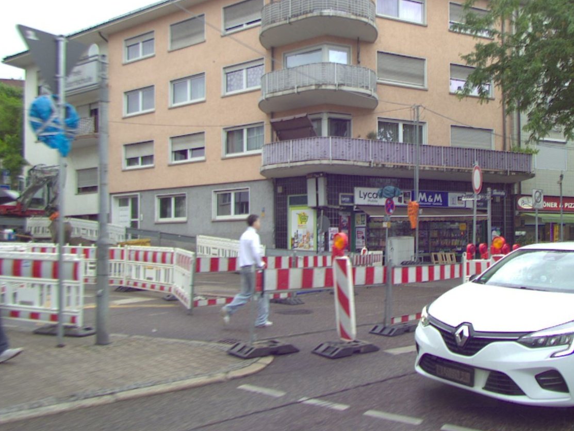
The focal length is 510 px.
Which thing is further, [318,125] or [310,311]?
[318,125]

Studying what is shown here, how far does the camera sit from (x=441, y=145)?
2082 centimetres

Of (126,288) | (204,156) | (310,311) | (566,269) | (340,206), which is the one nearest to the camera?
(566,269)

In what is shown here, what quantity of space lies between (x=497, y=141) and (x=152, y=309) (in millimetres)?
19138

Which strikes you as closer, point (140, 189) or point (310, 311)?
point (310, 311)

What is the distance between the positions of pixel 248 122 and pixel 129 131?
8106mm

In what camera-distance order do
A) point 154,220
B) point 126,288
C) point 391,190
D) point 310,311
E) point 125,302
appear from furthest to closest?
point 154,220
point 391,190
point 126,288
point 125,302
point 310,311

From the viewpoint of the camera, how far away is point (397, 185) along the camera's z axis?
1811cm

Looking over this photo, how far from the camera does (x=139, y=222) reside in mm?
27568

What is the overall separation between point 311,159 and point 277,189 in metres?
3.24

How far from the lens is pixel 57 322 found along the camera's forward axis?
6.99 m

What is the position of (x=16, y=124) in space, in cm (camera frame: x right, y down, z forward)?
(-1783, -580, 3604)

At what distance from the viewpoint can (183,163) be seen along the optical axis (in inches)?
1008

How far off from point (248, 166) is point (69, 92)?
1596cm

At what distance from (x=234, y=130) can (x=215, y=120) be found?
3.62 feet

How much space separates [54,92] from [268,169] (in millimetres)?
13960

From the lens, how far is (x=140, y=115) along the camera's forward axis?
90.7 ft

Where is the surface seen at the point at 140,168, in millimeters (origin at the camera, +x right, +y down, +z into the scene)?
(-7533, -2317, 27485)

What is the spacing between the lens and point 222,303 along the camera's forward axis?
313 inches

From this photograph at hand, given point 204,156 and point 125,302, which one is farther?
point 204,156

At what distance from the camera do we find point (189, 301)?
9349 mm

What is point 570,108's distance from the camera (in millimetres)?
15342

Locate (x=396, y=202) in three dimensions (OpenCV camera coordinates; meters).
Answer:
(4.70, -0.53, 21.54)
